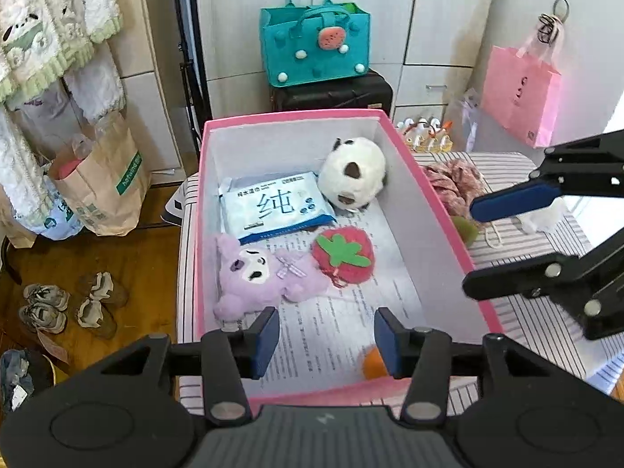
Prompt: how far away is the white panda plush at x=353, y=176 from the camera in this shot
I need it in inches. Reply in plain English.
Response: The white panda plush at x=353, y=176 appears at a camera distance of 13.4 inches.

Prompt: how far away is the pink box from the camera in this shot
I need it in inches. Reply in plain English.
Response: The pink box appears at a camera distance of 12.1 inches.

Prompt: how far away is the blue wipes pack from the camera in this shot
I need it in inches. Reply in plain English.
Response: The blue wipes pack appears at a camera distance of 14.9 inches.

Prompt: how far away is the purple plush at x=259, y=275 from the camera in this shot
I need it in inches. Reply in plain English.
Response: The purple plush at x=259, y=275 appears at a camera distance of 11.6 inches.

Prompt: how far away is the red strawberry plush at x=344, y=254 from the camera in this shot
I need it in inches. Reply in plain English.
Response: The red strawberry plush at x=344, y=254 appears at a camera distance of 12.7 inches.

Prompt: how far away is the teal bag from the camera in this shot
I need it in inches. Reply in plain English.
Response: The teal bag appears at a camera distance of 30.5 inches.

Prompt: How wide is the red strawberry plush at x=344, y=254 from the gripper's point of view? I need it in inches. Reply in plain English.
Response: The estimated width of the red strawberry plush at x=344, y=254 is 2.3 inches.

